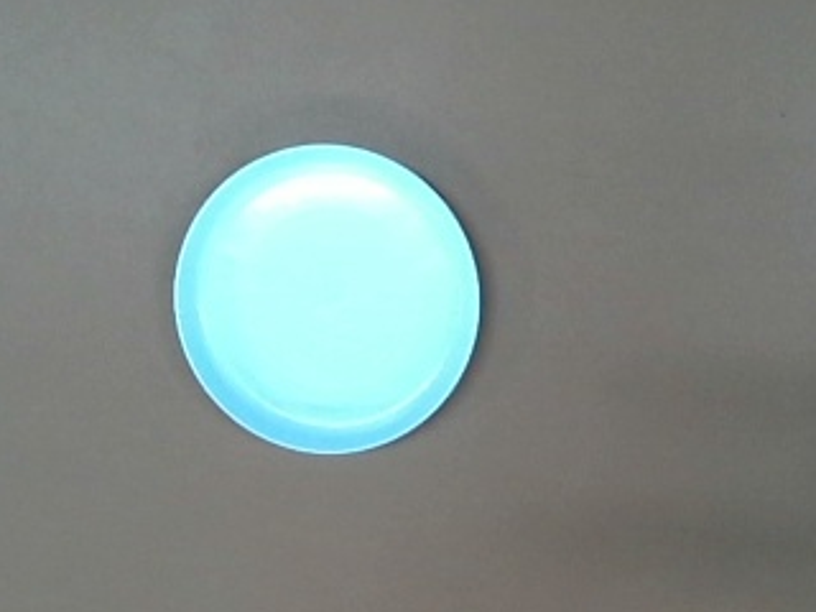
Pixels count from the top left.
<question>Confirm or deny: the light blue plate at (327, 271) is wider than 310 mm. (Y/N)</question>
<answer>N</answer>
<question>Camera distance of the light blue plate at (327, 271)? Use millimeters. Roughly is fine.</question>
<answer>600 mm</answer>
